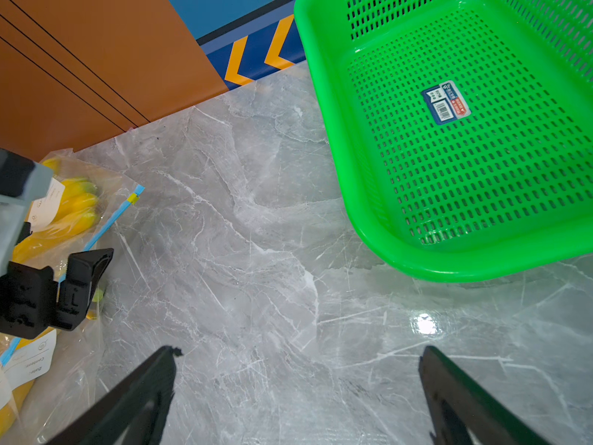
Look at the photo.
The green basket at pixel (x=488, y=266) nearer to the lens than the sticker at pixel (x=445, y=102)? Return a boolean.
true
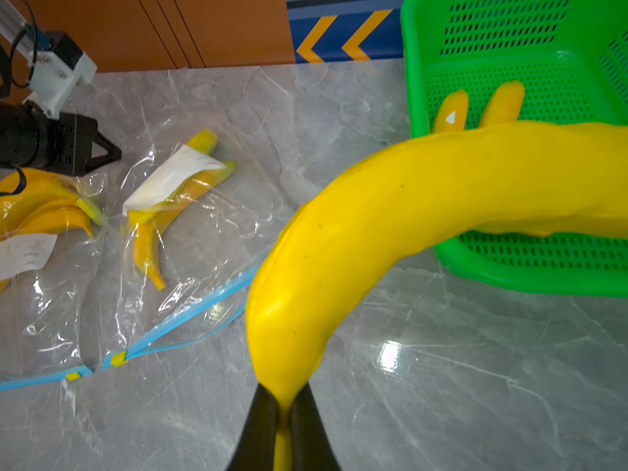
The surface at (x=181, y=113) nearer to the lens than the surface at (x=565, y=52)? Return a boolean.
false
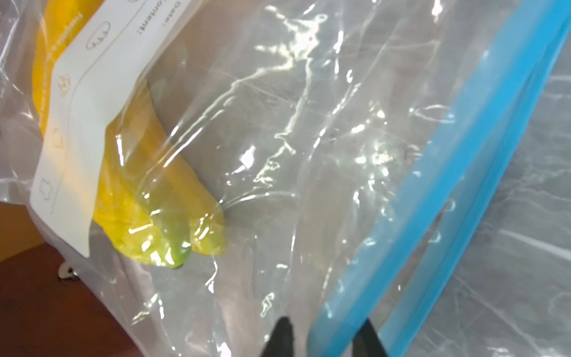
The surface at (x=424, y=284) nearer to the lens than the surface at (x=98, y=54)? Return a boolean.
true
